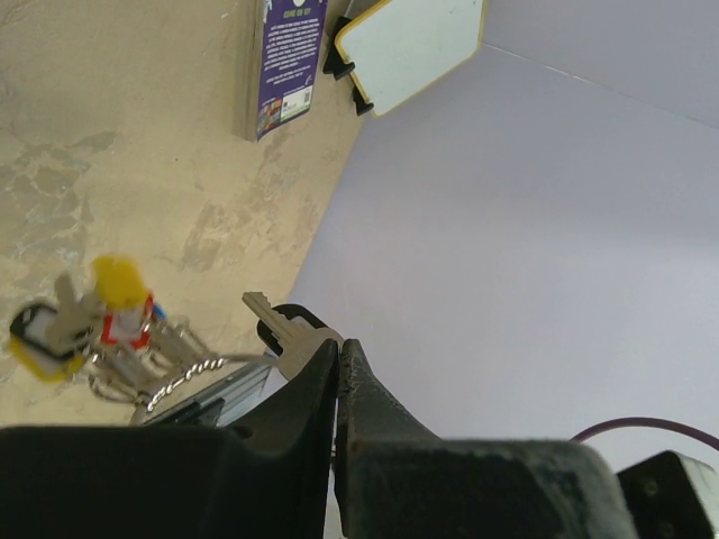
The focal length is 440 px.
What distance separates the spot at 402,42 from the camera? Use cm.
58.2 cm.
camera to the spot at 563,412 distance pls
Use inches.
31.8 in.
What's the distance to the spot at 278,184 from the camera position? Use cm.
59.7 cm.
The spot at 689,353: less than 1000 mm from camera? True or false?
True.
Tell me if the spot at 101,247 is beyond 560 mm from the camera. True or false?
False.
